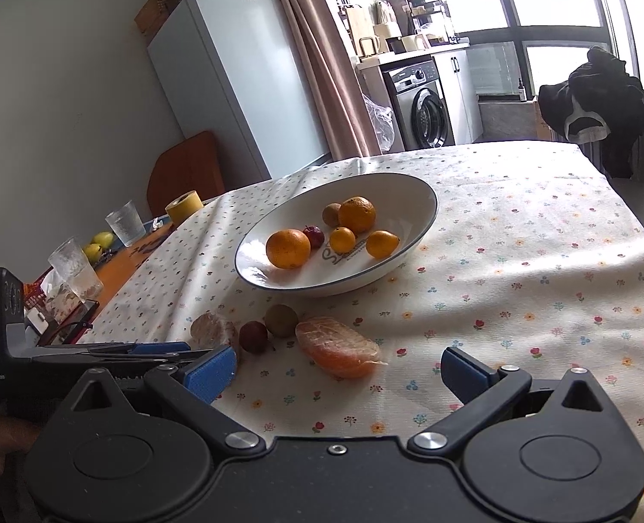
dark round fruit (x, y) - (253,337)
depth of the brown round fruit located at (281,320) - 25 centimeters.
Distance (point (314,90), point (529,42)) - 202 centimeters.
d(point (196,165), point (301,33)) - 70 centimeters.
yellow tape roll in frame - Yes.
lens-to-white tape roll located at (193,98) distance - Not found.
